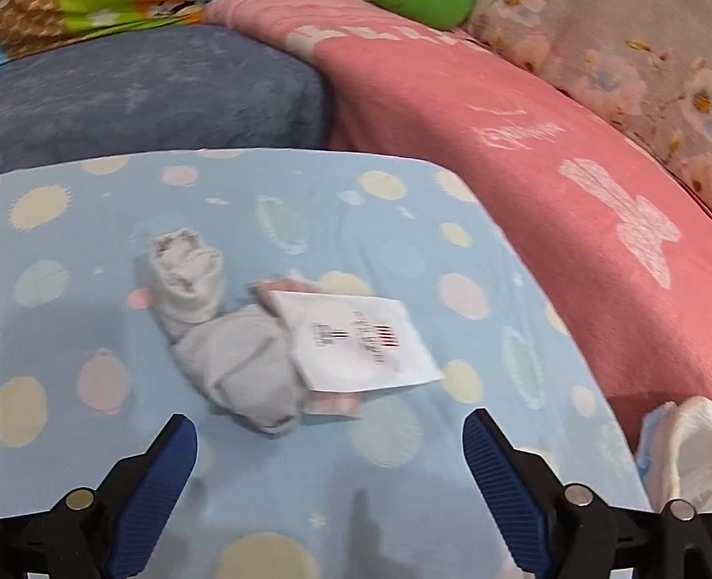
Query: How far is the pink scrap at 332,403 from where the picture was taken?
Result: It's about 21.5 cm away.
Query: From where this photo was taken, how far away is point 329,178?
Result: Estimated at 38.6 cm.
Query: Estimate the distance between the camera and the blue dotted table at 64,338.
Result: Close to 20.7 cm.
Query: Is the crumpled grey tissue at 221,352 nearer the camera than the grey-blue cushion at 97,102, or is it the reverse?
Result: The crumpled grey tissue is nearer.
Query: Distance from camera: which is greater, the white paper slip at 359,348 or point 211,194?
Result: Point 211,194 is the farther one.
